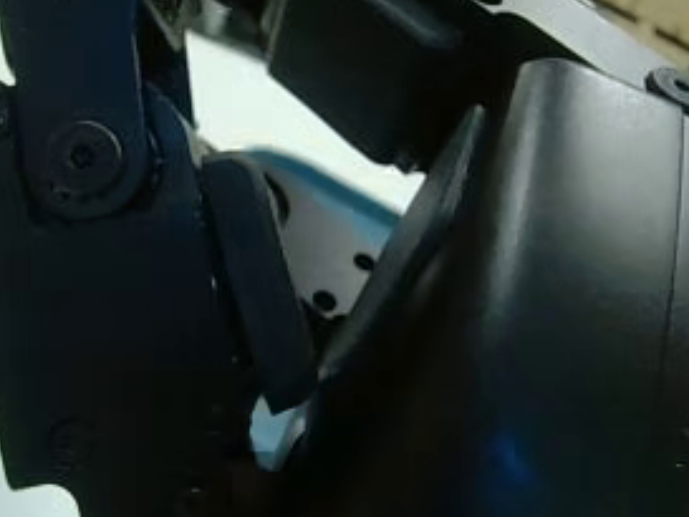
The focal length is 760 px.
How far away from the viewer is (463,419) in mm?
59

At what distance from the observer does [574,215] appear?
6.8cm

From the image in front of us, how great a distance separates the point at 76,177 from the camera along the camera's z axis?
70mm

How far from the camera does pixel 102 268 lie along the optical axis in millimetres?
71

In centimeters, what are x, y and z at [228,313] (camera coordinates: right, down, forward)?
(-1.1, 0.5, 7.4)

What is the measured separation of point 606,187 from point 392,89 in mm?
36

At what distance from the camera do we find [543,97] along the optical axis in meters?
0.078

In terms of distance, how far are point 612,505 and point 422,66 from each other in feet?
0.187

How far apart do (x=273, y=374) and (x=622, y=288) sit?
0.107 feet

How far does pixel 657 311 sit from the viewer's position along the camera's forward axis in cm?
6.5

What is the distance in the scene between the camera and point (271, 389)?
75 mm

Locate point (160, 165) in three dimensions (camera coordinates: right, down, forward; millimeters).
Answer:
(-18, -9, 72)

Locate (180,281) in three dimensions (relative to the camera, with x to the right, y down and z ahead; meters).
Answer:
(-0.016, 0.002, 0.072)

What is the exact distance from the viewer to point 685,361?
2.51 inches

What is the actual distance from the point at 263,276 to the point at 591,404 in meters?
0.032

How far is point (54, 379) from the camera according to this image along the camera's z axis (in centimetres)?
7.1

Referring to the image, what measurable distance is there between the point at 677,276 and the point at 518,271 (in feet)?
0.049

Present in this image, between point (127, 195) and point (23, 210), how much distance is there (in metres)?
0.010
